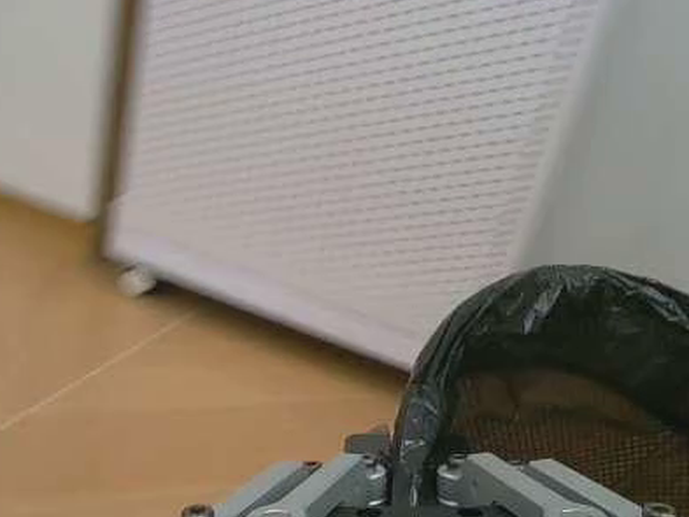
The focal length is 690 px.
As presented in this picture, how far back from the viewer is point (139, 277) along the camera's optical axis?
1.01 m

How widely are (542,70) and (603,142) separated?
1.789 feet

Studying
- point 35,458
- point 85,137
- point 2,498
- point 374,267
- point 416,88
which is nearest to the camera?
point 2,498

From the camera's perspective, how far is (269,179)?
89.8 centimetres

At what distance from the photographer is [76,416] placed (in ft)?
2.41

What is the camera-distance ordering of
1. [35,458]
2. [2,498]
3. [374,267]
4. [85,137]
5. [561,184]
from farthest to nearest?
[561,184]
[85,137]
[374,267]
[35,458]
[2,498]

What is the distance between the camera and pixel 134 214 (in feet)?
3.22

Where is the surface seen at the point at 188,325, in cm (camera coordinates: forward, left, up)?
(97.3, 21.8, -9.4)

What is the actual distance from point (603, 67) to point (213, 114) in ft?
2.20

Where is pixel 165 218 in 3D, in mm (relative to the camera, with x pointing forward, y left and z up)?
(966, 246, 55)

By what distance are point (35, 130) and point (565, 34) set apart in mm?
754

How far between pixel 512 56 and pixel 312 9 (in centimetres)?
24.2

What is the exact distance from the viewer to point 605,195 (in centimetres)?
125.9

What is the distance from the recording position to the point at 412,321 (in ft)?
2.88

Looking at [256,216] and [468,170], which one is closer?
[468,170]

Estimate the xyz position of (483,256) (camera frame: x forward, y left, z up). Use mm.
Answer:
(828, -168, 2)

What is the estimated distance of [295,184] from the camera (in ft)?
2.91

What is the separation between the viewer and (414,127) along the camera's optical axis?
2.680 feet

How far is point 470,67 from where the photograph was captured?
2.557 ft

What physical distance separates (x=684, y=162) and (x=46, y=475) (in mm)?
1104

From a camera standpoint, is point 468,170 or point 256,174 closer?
point 468,170

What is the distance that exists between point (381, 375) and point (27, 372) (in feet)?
1.48

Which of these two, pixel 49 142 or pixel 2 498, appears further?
pixel 49 142
